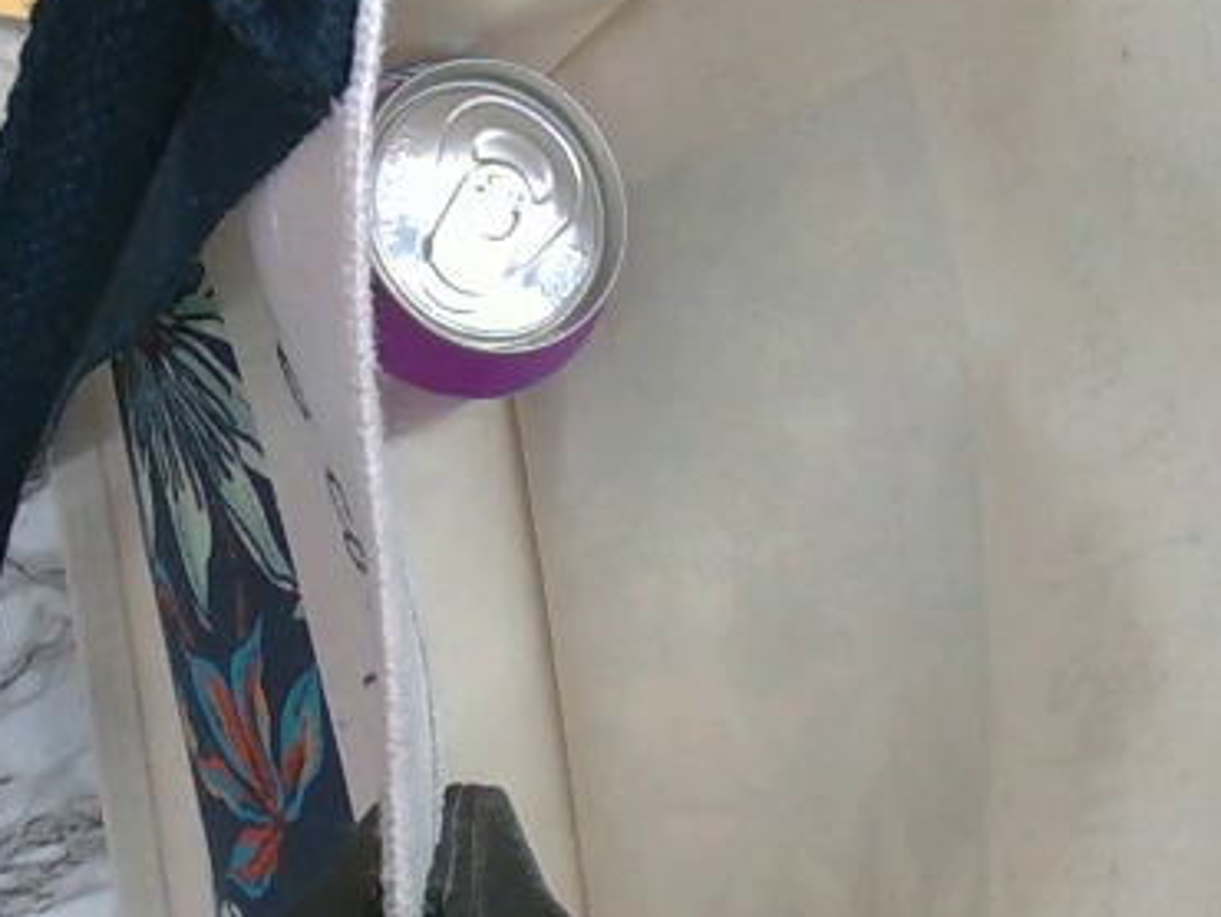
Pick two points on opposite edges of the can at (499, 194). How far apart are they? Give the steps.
True size ~ 6.1 cm
Edges: (499, 64), (499, 394)
Size in pixels = 394 - 64 = 330 px
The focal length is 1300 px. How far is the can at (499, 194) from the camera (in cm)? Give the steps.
Depth = focal length * true size / size in pixels = 1300 * 6.1 / 330 = 24.0 cm
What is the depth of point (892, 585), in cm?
27.9
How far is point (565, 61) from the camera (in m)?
0.285
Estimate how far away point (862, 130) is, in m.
0.248
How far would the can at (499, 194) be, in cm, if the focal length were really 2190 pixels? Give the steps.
Depth = focal length * true size / size in pixels = 2190 * 6.1 / 330 = 40.5 cm
